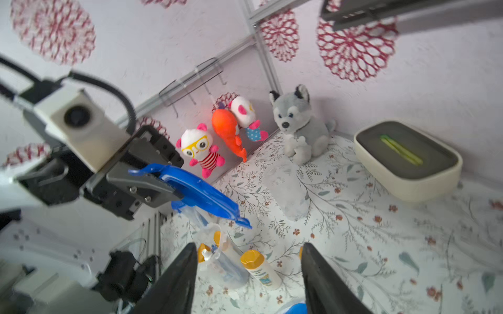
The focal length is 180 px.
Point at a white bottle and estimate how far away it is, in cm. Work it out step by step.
Pixel: (254, 261)
Edges: (254, 277), (268, 263)
Apparent size = √((268 - 254)² + (277 - 263)²) = 20 px
True size ≈ 3.6 cm
Depth = focal length × true size / apparent size = 180 × 3.6 / 20 = 32.4 cm
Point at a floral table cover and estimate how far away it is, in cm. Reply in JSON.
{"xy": [416, 257], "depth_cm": 30.7}
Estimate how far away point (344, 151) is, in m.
0.55
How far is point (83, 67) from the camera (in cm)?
53.4
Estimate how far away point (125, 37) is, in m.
0.55
